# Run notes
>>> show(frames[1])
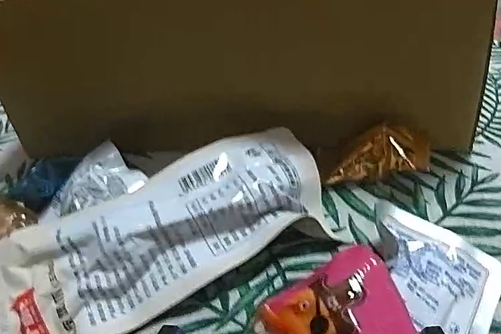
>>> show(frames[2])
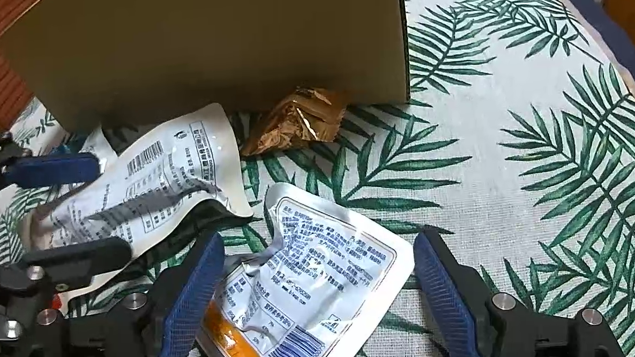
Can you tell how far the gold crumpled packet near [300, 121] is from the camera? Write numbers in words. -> fifteen centimetres
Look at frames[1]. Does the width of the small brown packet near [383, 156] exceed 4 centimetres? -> no
